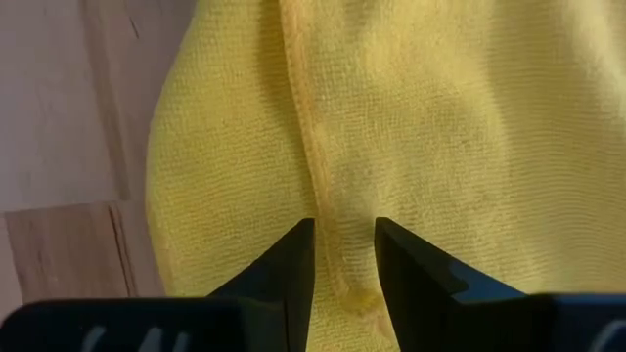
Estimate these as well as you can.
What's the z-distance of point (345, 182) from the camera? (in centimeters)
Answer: about 10.9 cm
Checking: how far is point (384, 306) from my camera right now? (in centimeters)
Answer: about 11.4 cm
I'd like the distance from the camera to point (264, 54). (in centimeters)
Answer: about 10.7 cm
